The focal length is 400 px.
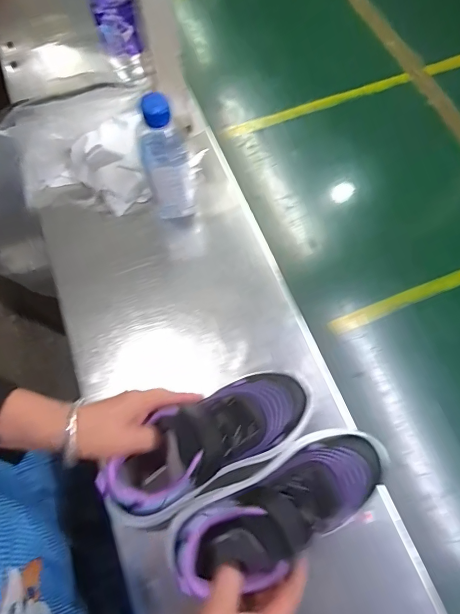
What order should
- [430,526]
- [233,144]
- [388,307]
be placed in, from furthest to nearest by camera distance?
[233,144] > [388,307] > [430,526]

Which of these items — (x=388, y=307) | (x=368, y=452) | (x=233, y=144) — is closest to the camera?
(x=368, y=452)

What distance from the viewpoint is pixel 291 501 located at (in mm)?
329

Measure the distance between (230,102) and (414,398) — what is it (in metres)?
0.709

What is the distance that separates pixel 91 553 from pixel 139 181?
1.543 feet

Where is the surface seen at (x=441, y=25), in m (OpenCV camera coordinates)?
(0.446, -0.596, 0.853)

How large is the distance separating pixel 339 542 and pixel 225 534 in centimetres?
12.0

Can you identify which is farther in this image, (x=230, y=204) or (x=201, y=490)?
(x=230, y=204)

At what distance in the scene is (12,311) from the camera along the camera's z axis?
123.5 centimetres

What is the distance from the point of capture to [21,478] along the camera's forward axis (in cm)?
49.1

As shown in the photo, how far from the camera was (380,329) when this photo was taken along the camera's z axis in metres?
0.509

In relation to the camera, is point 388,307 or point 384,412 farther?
point 388,307

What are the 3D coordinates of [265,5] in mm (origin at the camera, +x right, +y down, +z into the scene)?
(70, -594, 795)

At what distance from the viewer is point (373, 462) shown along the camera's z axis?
1.253ft

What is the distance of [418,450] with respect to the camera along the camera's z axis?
455 mm

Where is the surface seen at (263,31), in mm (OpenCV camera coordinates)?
(68, -556, 815)

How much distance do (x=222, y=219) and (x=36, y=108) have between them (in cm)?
31.7

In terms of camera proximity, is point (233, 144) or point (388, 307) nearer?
point (388, 307)

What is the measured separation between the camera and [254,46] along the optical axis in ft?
2.710

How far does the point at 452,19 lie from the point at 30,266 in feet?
3.264

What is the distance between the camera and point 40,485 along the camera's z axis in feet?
1.627

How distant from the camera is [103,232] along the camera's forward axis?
1.769 feet

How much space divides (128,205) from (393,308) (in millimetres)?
378
